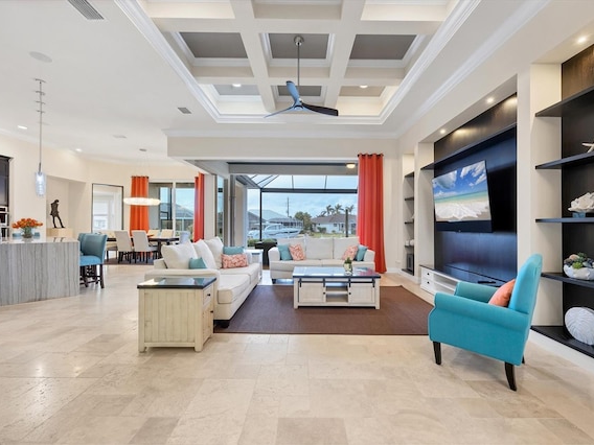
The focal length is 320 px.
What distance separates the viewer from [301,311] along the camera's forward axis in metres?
4.17

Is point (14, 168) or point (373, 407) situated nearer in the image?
point (373, 407)

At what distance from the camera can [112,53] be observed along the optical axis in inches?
157

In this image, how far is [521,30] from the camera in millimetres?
3168

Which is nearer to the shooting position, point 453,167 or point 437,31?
point 437,31

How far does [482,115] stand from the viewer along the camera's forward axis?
14.3 ft

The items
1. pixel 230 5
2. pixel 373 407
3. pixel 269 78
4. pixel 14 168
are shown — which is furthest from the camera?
pixel 14 168

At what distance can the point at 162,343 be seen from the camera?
2.87m

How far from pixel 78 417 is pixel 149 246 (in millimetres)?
8151

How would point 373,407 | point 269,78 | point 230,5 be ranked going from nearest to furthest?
point 373,407 < point 230,5 < point 269,78

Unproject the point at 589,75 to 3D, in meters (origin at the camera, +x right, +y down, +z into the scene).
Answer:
(2.54, -1.28, 2.73)

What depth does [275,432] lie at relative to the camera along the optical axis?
5.79 feet

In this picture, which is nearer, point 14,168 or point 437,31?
point 437,31

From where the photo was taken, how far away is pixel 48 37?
3.64 m

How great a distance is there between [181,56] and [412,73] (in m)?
3.27

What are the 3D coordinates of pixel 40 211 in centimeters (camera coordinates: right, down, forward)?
(-656, -28, 834)

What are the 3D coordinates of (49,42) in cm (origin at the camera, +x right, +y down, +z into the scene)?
(-284, -207, 374)

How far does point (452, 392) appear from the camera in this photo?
7.08ft

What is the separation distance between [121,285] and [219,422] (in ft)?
16.5

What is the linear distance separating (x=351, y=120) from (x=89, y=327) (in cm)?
562

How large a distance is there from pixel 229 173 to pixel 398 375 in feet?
27.3

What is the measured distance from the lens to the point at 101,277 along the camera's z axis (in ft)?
19.1

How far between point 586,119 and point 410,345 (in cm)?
254
